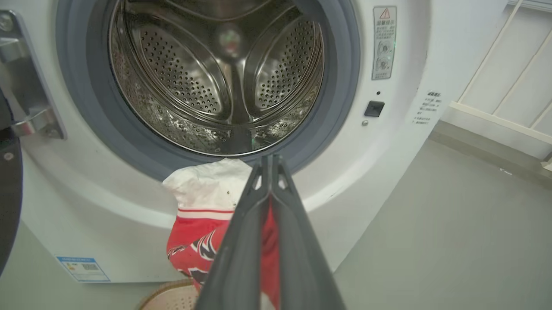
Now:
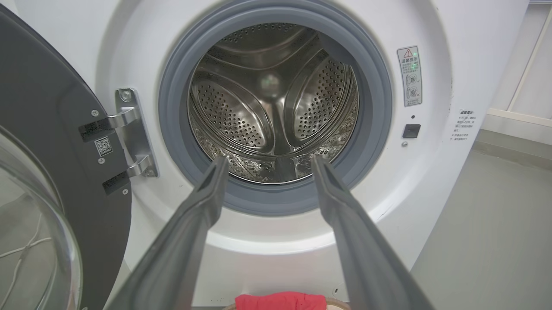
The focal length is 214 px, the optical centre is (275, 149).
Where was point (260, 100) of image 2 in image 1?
[217, 59]
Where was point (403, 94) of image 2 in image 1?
[372, 65]
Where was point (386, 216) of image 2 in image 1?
[333, 198]
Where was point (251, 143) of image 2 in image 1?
[205, 108]
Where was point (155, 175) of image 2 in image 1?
[60, 136]
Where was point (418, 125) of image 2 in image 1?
[382, 103]
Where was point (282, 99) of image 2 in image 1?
[243, 61]
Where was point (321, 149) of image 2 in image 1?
[281, 121]
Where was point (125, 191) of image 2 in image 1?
[8, 155]
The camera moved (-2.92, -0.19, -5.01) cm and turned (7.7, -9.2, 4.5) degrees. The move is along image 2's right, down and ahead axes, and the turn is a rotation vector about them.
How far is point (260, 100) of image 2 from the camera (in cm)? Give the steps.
Same point in image 1: (217, 59)
Lens distortion: small
Without the rotation = (217, 59) rotated by (-7.7, 9.2, -4.5) degrees = (249, 97)
Shift in x = 249 - 260 = -11 px
Pixels from centre = 249 - 275 = -26 px
Depth = (focal length * move right - pixels from centre * move ahead) / shift = (214 * (-2.92) - (-26) * (-5.01)) / (-11) = (-624.88 - 130.26) / (-11) = -755.14 / (-11) = 68.6 cm
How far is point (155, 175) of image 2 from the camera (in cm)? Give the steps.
Same point in image 1: (60, 136)
Lens distortion: too large to triangulate
Estimated depth ≈ 35.0 cm
